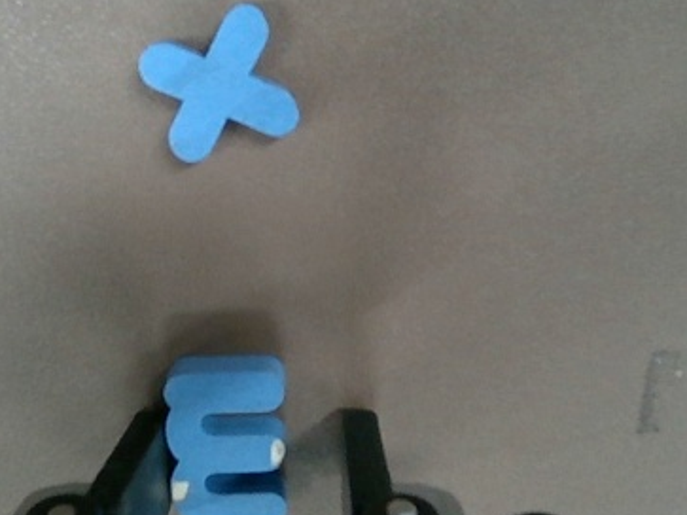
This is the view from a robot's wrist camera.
How far away from the viewer does the spot at [440, 271] sit?
A. 29 cm
B. 8 cm
C. 15 cm
Answer:
C
depth from camera for the spot at [388, 8]
A. 53 cm
B. 13 cm
C. 27 cm
Answer:
B
How much distance separates the camera from the spot at [6, 337]?
A. 15 cm
B. 21 cm
C. 10 cm
D. 30 cm
Answer:
A
